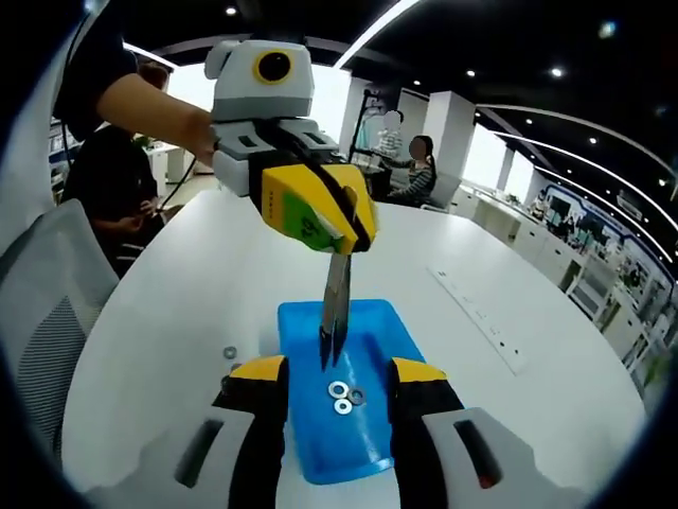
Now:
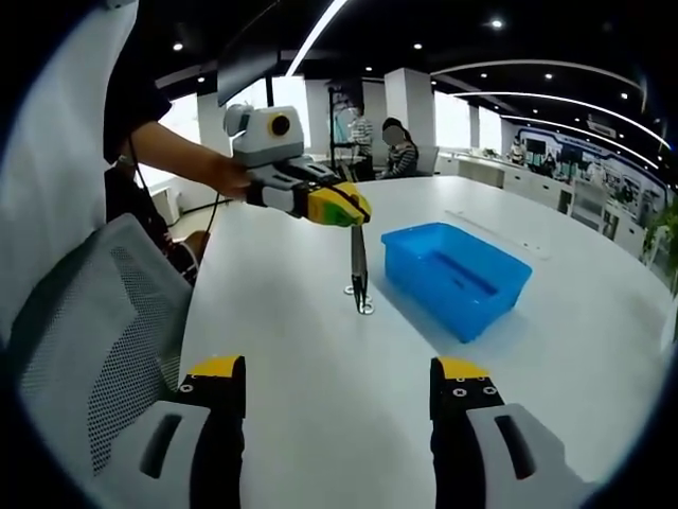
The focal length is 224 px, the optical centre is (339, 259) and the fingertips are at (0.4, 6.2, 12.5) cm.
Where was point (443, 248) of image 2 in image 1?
[377, 334]
